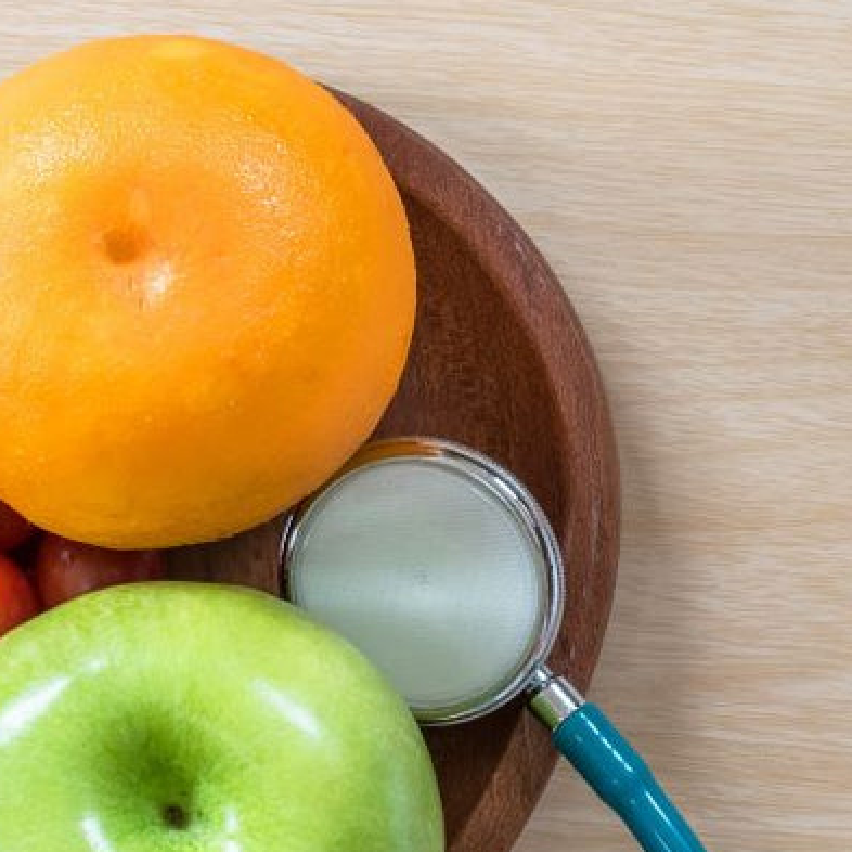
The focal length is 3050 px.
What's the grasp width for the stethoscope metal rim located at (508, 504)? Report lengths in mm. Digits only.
47
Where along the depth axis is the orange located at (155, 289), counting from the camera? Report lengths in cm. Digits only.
43.9
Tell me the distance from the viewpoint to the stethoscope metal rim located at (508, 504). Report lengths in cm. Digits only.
49.2
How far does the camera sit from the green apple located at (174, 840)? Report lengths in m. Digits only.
0.445
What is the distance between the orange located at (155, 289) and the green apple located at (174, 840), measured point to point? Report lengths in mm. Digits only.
80
